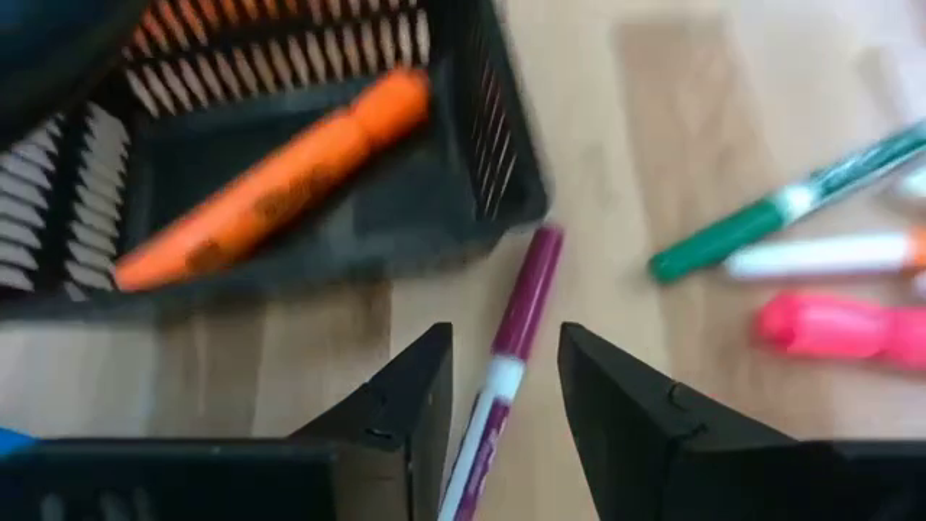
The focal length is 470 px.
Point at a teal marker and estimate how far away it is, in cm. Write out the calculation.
Location: (837, 180)
Opposite edges: (782, 187), (799, 219)
Size in pixels = sqrt((799 - 782)**2 + (219 - 187)**2) = 36 px
Actual size ~ 1.2 cm
Distance from the camera = focal length * actual size / size in pixels = 470 * 1.2 / 36 = 15.7 cm
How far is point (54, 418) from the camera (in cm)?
14.9
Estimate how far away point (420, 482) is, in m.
0.07
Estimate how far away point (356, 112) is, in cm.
16.2
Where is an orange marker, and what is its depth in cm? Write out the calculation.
Location: (207, 239)
Opposite edges: (259, 163), (296, 215)
Size in pixels = sqrt((296 - 259)**2 + (215 - 163)**2) = 64 px
Actual size ~ 2.1 cm
Distance from the camera = focal length * actual size / size in pixels = 470 * 2.1 / 64 = 15.4 cm
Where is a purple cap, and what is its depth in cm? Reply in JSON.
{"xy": [515, 333], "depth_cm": 14.0}
